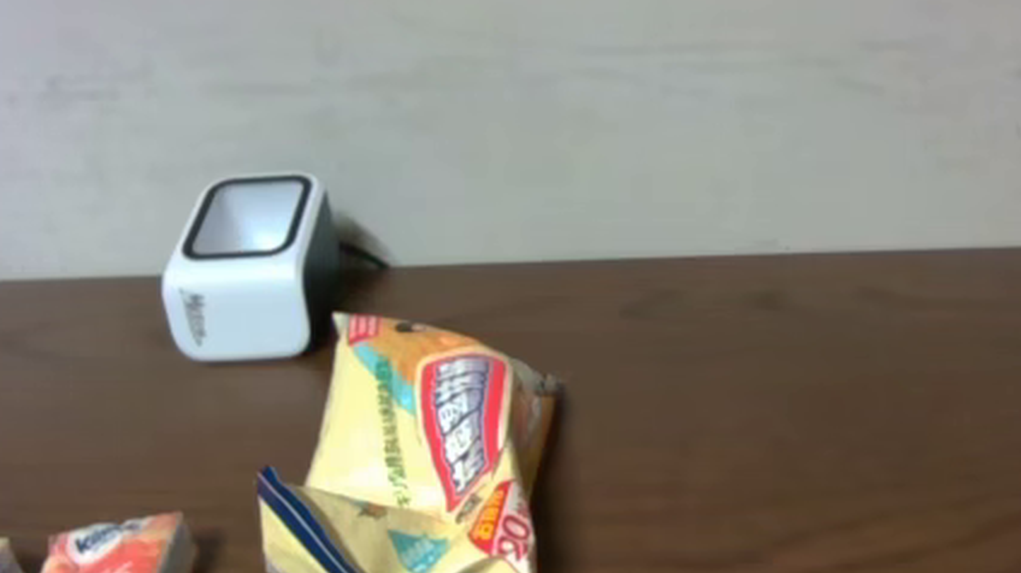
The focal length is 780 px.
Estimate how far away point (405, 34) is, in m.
0.53
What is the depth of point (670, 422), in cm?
42.1
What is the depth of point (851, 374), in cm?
45.3
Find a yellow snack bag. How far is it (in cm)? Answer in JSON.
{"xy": [415, 489], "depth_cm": 32.9}
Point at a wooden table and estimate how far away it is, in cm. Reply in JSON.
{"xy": [860, 429], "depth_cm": 40.8}
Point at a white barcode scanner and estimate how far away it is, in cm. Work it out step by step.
Location: (246, 268)
Endpoints: (165, 272), (338, 263)
Apparent size = √((338 − 165)² + (272 − 263)²) = 173 px
True size ≈ 10.9 cm
Distance from the camera = focal length × true size ÷ apparent size = 780 × 10.9 ÷ 173 = 49.1 cm
